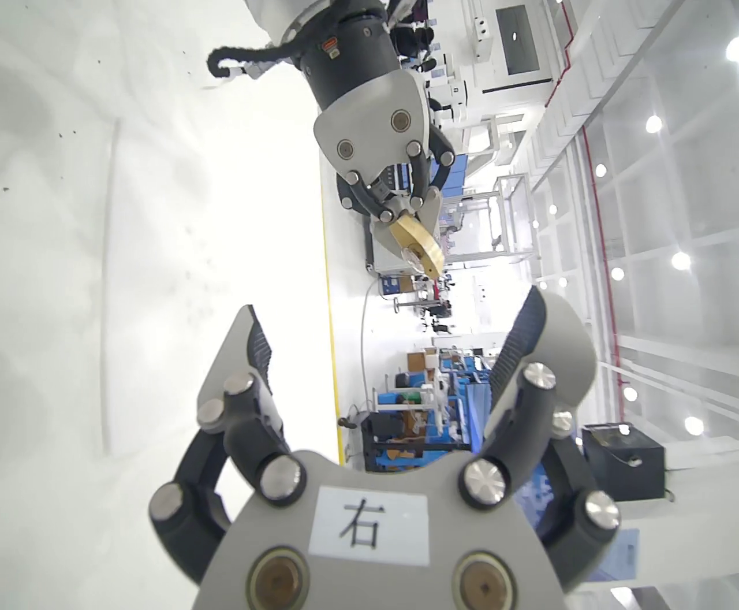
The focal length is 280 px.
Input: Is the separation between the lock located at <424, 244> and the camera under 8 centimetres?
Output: No.
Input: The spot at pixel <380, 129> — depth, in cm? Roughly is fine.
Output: 17 centimetres.
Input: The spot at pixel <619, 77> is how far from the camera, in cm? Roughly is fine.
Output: 378 centimetres.
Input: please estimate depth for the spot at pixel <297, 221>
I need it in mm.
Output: 506 millimetres.
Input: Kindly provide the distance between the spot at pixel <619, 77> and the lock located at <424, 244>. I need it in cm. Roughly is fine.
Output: 597 centimetres.
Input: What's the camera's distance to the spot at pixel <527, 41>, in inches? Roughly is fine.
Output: 215 inches.
